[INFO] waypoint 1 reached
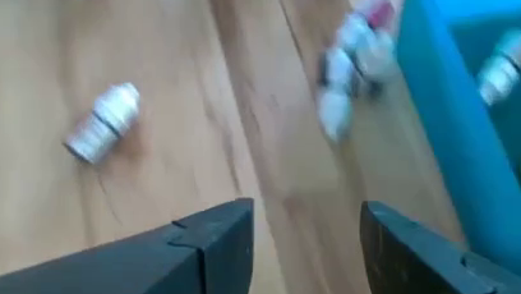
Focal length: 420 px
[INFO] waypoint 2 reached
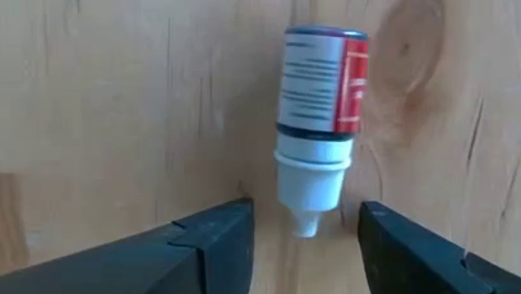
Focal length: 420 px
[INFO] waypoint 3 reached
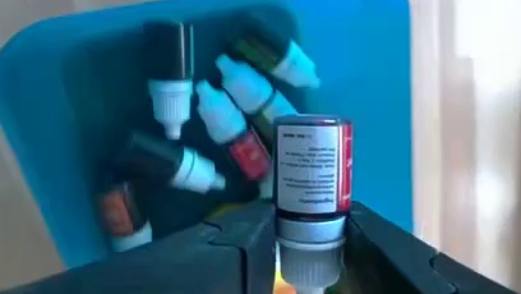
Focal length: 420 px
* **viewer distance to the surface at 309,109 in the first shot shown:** 238 mm
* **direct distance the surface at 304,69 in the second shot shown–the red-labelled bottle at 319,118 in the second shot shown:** 10 mm
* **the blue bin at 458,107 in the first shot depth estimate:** 185 mm
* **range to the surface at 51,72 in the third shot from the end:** 254 mm
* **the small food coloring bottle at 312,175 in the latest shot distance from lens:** 90 mm
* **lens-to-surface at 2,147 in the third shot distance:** 162 mm
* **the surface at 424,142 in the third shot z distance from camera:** 246 mm
